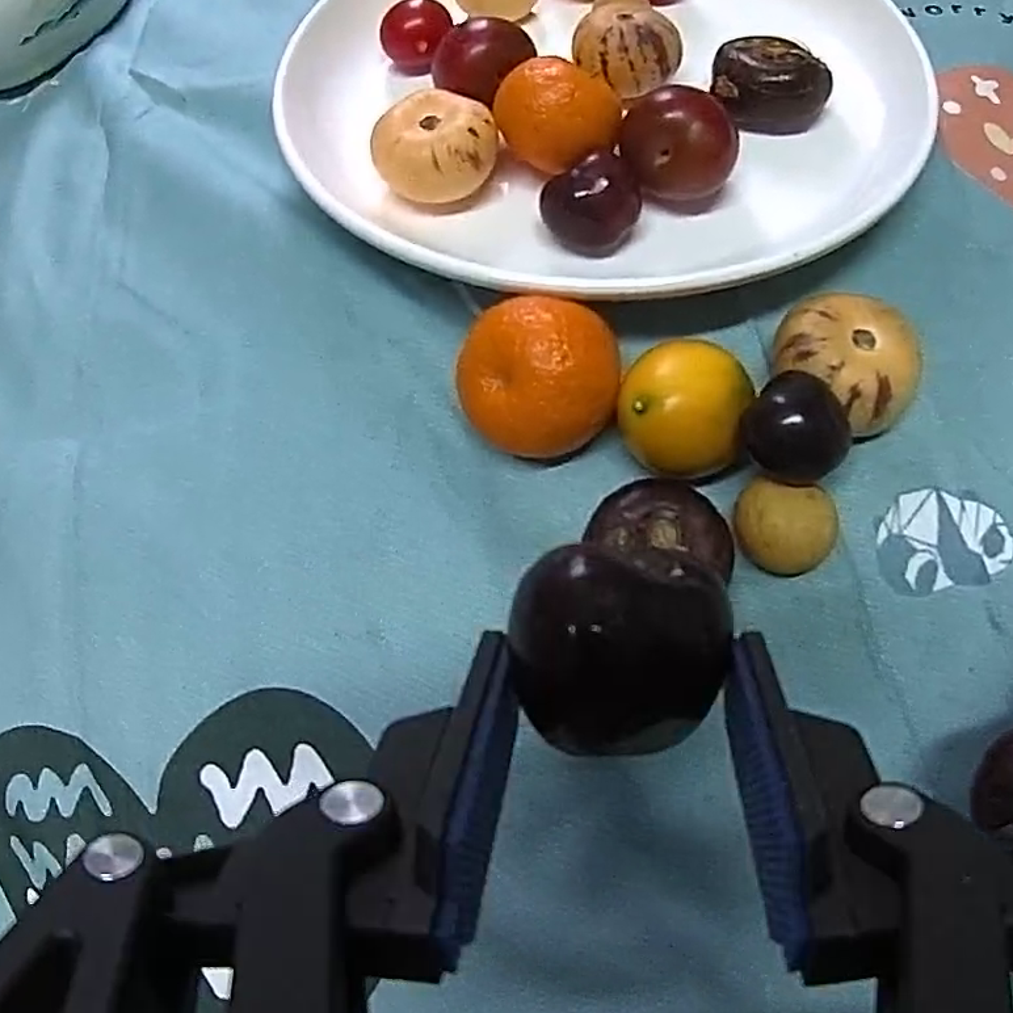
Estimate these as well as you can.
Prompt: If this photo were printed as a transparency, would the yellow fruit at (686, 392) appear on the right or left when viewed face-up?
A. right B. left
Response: A

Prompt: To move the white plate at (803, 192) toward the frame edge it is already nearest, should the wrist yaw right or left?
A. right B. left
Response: B

